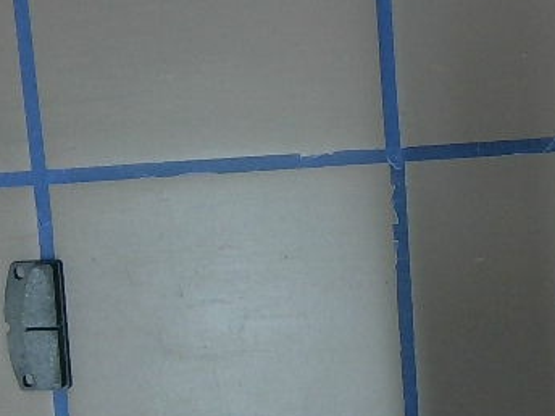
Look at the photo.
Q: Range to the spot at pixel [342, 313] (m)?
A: 0.526 metres.
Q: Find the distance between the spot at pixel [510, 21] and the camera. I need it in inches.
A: 18.9 inches.
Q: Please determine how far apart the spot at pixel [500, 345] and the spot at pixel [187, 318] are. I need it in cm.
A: 21.9 centimetres.
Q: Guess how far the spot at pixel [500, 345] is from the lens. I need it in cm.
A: 51.5 centimetres.
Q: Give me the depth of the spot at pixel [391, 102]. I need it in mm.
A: 499 millimetres.
